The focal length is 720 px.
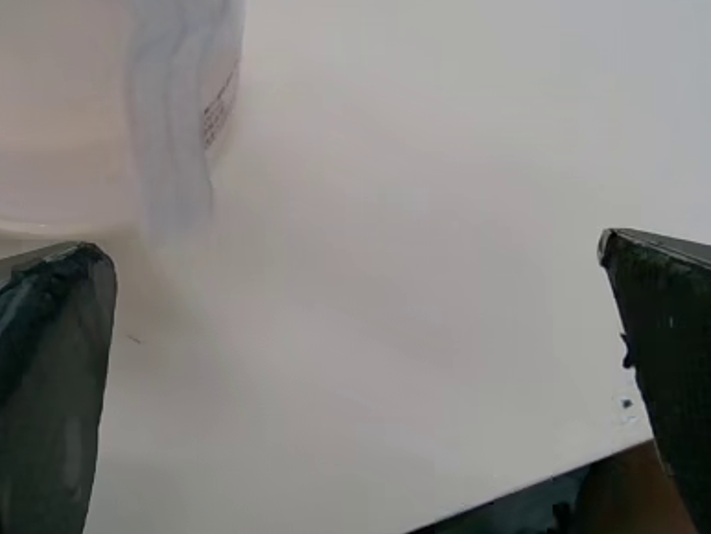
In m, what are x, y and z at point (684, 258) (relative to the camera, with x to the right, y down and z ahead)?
(0.037, -0.001, 0.083)

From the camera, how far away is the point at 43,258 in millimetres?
85

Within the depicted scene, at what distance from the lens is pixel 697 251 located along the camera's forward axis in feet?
0.285

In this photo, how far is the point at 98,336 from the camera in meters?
0.086

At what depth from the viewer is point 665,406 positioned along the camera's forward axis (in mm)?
87

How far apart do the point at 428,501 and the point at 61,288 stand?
108 mm

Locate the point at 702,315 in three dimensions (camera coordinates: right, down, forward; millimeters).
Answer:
(36, 5, 78)

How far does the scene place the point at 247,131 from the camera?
0.189 meters

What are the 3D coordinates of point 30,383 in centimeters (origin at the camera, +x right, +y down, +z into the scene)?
(-3.0, 1.1, 6.4)

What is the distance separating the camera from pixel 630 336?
0.319 ft

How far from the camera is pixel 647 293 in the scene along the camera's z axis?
9.1 cm

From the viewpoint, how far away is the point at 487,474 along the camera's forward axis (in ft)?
0.540

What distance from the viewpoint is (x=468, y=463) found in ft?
0.541
